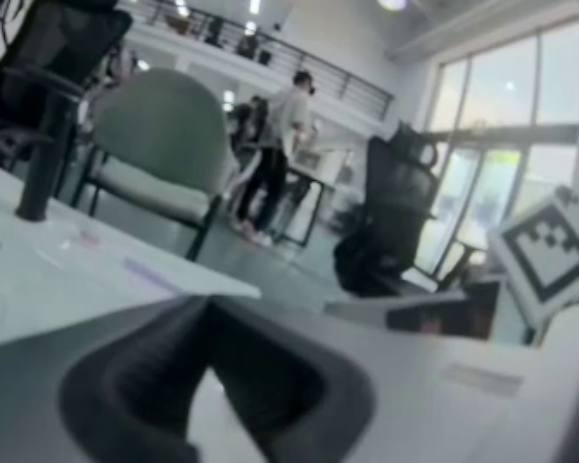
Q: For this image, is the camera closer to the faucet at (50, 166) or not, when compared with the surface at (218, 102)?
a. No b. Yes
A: b
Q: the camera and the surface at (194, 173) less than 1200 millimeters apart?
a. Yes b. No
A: a
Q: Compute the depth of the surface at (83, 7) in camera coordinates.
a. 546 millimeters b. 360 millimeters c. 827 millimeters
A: a
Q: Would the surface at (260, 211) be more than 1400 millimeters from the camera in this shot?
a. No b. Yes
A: b
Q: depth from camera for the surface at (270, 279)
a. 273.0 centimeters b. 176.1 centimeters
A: b
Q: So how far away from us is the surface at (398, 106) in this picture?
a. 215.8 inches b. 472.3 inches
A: a
